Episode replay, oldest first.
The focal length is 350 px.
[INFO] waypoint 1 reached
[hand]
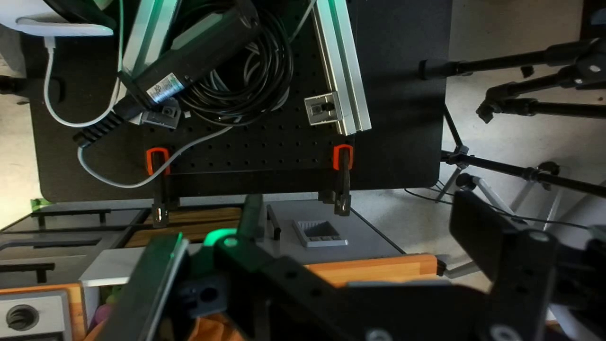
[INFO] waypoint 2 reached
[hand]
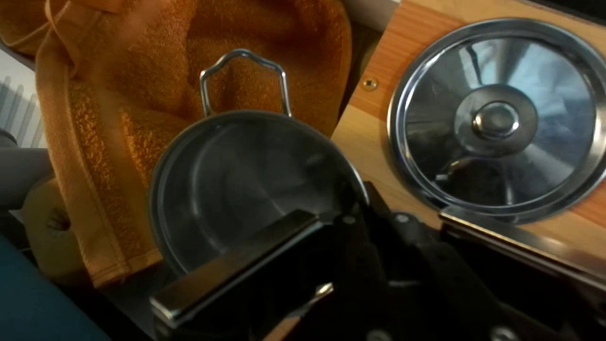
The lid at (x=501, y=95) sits 16.6 cm from the camera.
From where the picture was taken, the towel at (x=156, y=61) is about 23.6 cm away.
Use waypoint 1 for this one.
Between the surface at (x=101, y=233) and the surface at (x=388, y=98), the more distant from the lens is the surface at (x=101, y=233).
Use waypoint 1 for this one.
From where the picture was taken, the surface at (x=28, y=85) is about 52.4 cm away.
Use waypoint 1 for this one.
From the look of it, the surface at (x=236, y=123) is 53.7 cm from the camera.
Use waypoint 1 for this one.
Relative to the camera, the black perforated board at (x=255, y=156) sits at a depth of 58.7 cm.
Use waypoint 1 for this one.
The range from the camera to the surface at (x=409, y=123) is 63.3 cm.
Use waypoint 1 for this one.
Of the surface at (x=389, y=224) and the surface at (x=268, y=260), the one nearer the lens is the surface at (x=268, y=260).
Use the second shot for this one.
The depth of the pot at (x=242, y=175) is 18.1 cm.
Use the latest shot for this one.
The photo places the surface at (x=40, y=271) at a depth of 20.3 cm.
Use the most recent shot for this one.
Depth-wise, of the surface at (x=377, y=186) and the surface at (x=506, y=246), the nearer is the surface at (x=506, y=246).
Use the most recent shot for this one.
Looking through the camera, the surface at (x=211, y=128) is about 16.4 cm away.
